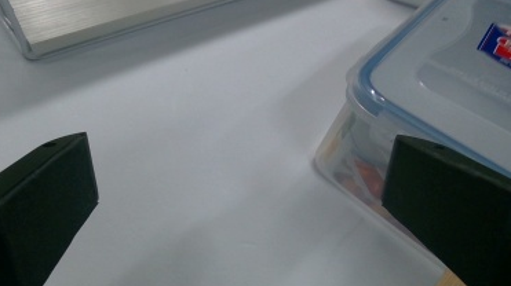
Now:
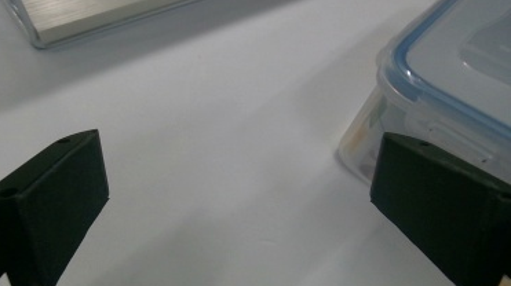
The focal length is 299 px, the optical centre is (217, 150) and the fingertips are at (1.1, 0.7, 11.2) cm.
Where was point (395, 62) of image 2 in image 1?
[361, 81]
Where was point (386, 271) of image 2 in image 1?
[360, 270]
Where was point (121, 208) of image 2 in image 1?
[110, 214]
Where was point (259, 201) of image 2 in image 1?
[241, 206]
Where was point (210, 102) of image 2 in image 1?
[195, 113]
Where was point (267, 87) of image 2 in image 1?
[250, 99]
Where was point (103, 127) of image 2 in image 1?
[95, 136]
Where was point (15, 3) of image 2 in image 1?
[8, 16]
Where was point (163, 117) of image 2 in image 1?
[151, 127]
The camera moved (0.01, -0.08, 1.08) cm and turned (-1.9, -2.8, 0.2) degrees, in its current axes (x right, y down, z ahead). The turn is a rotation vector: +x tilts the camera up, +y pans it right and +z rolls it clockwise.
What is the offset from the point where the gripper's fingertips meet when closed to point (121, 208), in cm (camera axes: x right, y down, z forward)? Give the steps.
Same point in image 1: (110, 214)
Lens distortion: small
Without the rotation = (110, 214) rotated by (1.9, 2.8, -0.2) degrees = (127, 203)
Disparity in x = 127 - 121 = 6 px, too small to triangulate
Depth ≈ 14.0 cm
Right of the camera = (x - centre x) × depth / focal length = (121 - 217) × 14.0 / 299 = -4.5 cm
Down from the camera = (y - centre y) × depth / focal length = (208 - 150) × 14.0 / 299 = 2.7 cm
From the fingertips = (right, down, depth) - fingertips = (-4.5, 2.7, 14.0) - (1.1, 0.7, 11.2) = (-5.6, 2.0, 2.8) cm
Between the fingers? no
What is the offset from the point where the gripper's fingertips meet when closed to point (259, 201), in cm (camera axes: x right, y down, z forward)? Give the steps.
Same point in image 1: (241, 206)
Lens distortion: small
Without the rotation = (241, 206) rotated by (1.9, 2.8, -0.2) degrees = (256, 196)
Disparity in y = 196 - 201 = -5 px, too small to triangulate
Depth ≈ 14.9 cm
Right of the camera = (x - centre x) × depth / focal length = (259 - 217) × 14.9 / 299 = 2.1 cm
Down from the camera = (y - centre y) × depth / focal length = (201 - 150) × 14.9 / 299 = 2.5 cm
From the fingertips = (right, down, depth) - fingertips = (2.1, 2.5, 14.9) - (1.1, 0.7, 11.2) = (1.0, 1.8, 3.7) cm
Between the fingers? no
